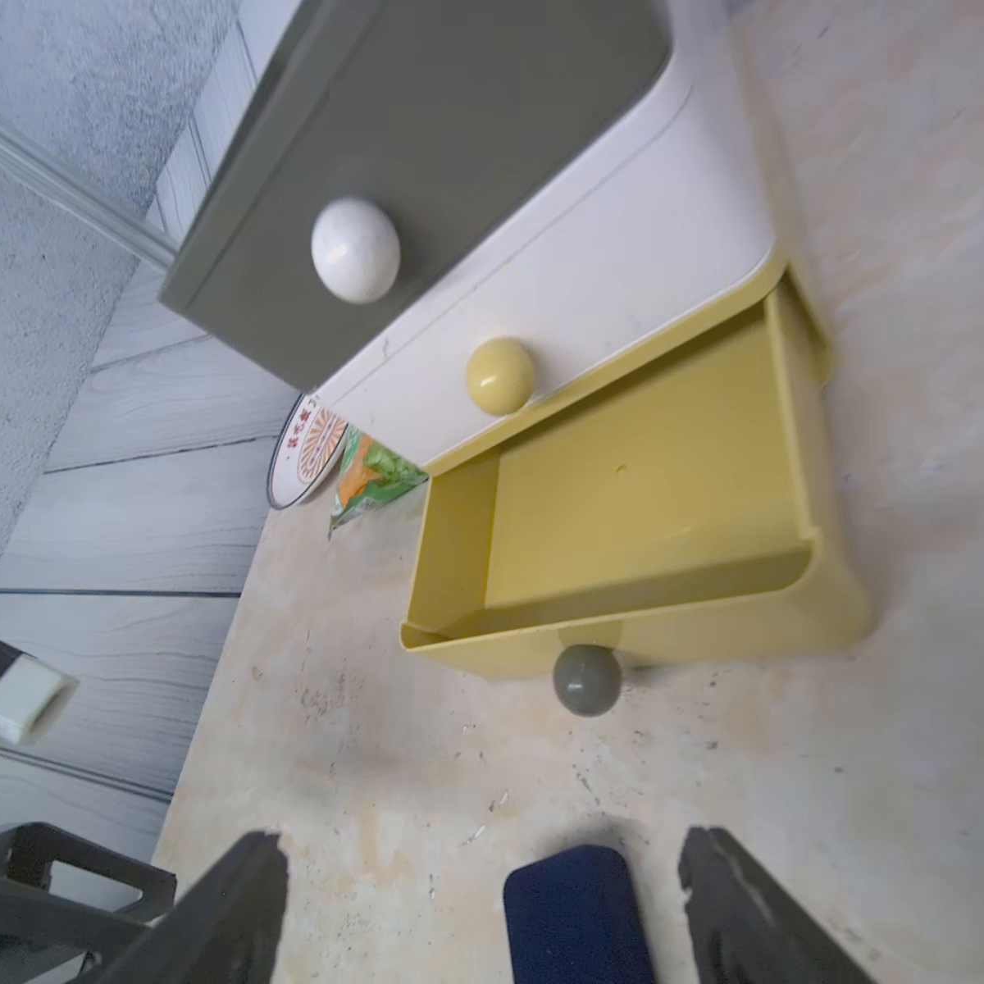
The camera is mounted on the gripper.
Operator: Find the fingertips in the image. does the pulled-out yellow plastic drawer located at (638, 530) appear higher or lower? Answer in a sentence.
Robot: In the image, the pulled-out yellow plastic drawer located at (638, 530) appears higher than the fingertips.
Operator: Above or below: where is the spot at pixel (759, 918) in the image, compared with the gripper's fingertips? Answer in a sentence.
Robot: The spot at pixel (759, 918) appears below the gripper's fingertips in the image.
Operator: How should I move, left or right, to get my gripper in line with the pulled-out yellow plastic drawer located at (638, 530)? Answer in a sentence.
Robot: The answer is right.
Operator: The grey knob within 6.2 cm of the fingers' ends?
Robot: Nope
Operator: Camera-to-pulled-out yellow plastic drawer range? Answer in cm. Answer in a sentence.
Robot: It's 27.3 cm away.
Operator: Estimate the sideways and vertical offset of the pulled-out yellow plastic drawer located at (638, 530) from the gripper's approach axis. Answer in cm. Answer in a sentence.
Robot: Move 7.4 cm to the right and 3.7 cm down.
